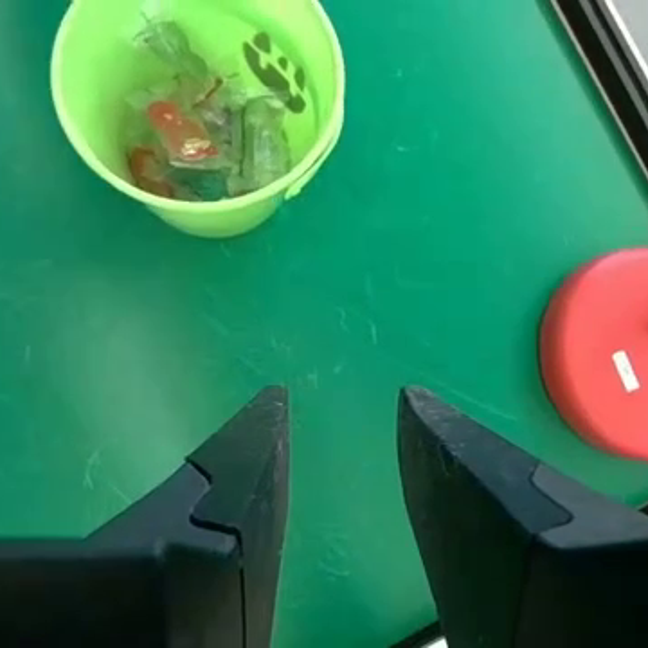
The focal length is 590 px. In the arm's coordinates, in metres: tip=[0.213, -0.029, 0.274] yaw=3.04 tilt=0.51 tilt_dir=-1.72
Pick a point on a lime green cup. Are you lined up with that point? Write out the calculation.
Lime green cup: pixel (265, 44)
Going straight down, the gripper lands at: (306, 411)
Error right in the picture ~ -0.028 m
Error up in the picture ~ 0.224 m
Picture right, in the arm's axes = (cos(yaw), sin(yaw)) = (cos(3.04), sin(3.04)) = (-0.995, 0.101)
Picture up, in the arm's axes = (-sin(yaw), cos(yaw)) = (-0.101, -0.995)
Move = error right * picture right + error up * picture up = -0.028 * (-0.995, 0.101) + 0.224 * (-0.101, -0.995) = (0.005, -0.226) m
Target = tip + move = (0.213, -0.029) + (0.005, -0.226) = (0.218, -0.255) m
Length of the move = sqrt(0.005**2 + (-0.226)**2) = 0.226 m
Lined up (within 0.02 m)? 0.226 >= 0.02, so no
